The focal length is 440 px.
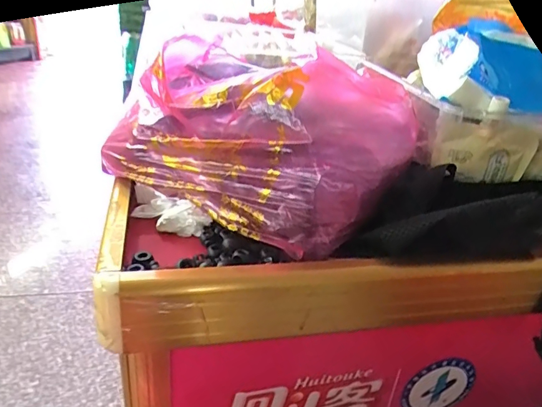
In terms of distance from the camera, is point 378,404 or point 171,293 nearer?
point 171,293

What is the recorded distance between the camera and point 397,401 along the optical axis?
49.0 centimetres

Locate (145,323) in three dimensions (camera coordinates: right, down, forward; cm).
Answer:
(-9.7, 9.3, 33.8)

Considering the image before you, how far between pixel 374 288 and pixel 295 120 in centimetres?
16.0

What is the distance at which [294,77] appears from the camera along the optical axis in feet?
1.168

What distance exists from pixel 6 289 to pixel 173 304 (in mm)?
1293

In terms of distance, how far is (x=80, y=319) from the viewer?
1286 millimetres

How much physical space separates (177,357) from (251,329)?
6.8 centimetres

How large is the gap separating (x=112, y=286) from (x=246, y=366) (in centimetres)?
14.6

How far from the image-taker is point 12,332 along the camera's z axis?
4.010 feet

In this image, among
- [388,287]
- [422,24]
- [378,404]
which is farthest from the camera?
[422,24]

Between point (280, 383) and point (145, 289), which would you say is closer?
point (145, 289)

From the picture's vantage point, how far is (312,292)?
14.32 inches

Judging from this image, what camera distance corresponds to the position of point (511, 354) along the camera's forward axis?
0.495 m

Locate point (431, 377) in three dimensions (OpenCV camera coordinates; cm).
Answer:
(17.7, 19.3, 48.4)

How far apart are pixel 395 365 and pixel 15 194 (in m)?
1.958

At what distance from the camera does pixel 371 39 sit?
654 millimetres

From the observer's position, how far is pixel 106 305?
1.079 ft

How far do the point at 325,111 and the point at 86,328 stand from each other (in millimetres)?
1128

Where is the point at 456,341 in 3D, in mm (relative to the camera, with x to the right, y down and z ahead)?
(196, 146, 463)

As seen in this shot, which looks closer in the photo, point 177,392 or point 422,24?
point 177,392

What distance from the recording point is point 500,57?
0.428 meters

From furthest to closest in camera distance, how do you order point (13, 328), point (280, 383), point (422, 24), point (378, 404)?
point (13, 328), point (422, 24), point (378, 404), point (280, 383)
